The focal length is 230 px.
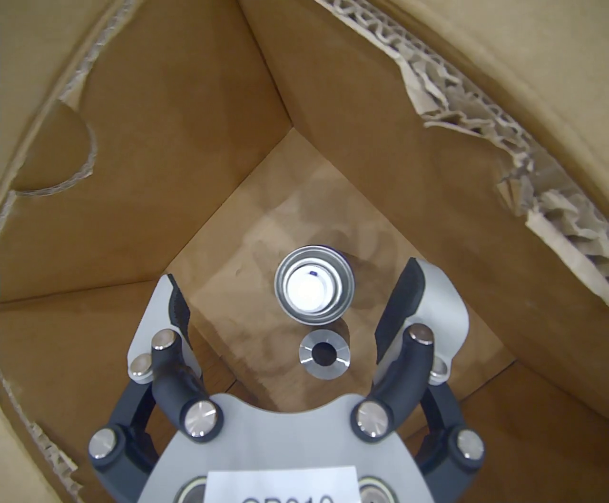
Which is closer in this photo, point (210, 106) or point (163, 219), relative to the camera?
point (210, 106)

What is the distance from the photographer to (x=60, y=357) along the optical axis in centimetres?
14.0

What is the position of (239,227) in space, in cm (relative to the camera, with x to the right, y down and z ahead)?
(-6.6, -2.2, 23.9)

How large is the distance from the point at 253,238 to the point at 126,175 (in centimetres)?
12.1

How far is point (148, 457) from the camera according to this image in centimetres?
6.4

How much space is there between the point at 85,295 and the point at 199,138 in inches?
6.27

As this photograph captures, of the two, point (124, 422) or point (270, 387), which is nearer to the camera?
point (124, 422)

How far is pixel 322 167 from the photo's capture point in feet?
0.715

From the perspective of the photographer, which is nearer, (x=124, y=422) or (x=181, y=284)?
(x=124, y=422)

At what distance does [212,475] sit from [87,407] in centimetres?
15.1

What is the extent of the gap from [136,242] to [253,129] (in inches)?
5.36

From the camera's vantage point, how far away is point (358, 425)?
5.4 cm

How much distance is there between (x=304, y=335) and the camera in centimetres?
22.6

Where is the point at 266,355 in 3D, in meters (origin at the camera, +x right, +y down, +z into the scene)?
(-0.037, 0.108, 0.234)

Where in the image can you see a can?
(314, 285)

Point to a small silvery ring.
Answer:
[323,354]

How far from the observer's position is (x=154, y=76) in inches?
4.10

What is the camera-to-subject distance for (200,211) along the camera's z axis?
0.222 m

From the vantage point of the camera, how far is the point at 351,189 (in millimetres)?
213
